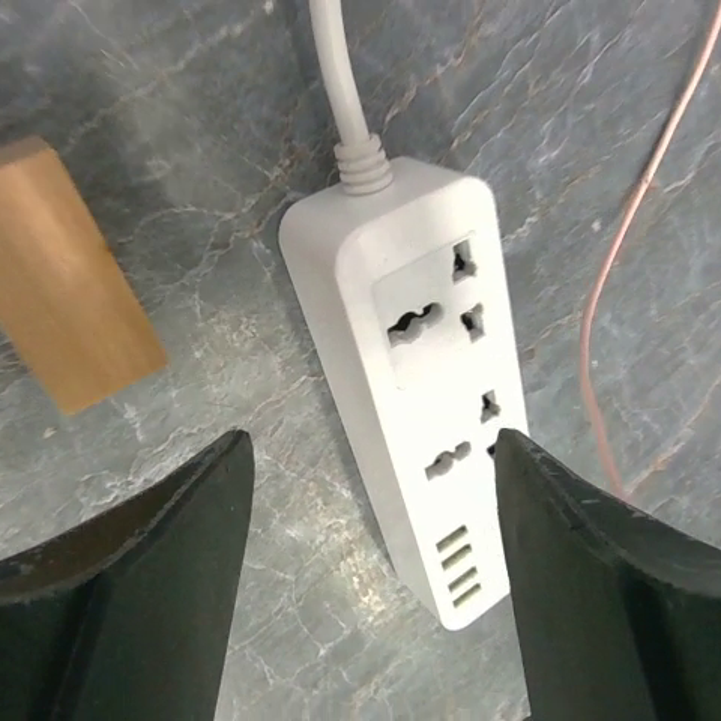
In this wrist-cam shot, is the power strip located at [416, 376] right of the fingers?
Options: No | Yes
Yes

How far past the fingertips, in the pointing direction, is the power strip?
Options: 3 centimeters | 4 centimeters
3 centimeters

